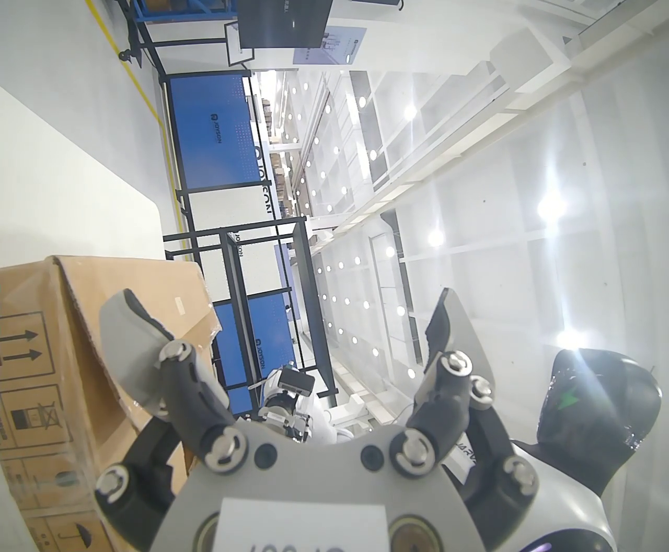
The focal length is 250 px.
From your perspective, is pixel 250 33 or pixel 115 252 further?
pixel 250 33

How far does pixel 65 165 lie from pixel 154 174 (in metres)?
2.520

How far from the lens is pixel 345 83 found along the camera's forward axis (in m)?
4.531

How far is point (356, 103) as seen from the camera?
15.822 feet

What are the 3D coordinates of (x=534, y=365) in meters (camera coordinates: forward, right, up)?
(3.947, 3.547, -1.395)

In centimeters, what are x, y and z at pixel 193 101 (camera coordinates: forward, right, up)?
(297.3, -156.4, 221.0)

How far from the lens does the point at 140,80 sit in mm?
2274

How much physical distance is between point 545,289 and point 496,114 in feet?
9.855

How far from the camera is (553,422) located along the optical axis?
17.76 inches

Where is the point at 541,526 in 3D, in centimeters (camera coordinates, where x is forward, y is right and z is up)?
(29.2, 29.9, -33.2)

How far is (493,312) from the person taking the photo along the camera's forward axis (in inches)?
170.09

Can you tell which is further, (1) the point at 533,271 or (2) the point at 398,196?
(2) the point at 398,196

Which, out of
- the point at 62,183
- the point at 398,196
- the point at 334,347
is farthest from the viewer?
the point at 334,347

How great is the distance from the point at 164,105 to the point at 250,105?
104.6 centimetres

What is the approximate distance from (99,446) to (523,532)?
1.604 ft

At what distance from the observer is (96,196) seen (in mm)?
420

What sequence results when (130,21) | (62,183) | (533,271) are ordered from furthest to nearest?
(533,271) > (130,21) > (62,183)

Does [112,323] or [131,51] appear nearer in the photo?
[112,323]

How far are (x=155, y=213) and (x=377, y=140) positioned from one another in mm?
5442

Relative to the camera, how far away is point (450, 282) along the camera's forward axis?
4818 millimetres

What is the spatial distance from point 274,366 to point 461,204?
4.329m

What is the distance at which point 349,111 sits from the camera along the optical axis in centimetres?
479.5

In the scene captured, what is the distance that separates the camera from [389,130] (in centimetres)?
467.8
